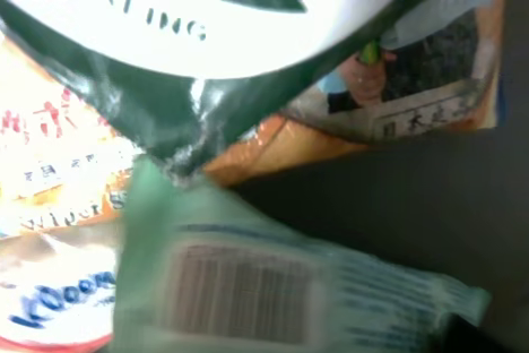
Guess how far the pale green wipes pack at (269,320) is from the lens. [centimetres]
Maybe 7.3 cm.
how do i move the hand so it points straight at the pale green wipes pack, left/right and up/down
[centimetres]
Move the gripper 0.5 cm left and 1.9 cm up.
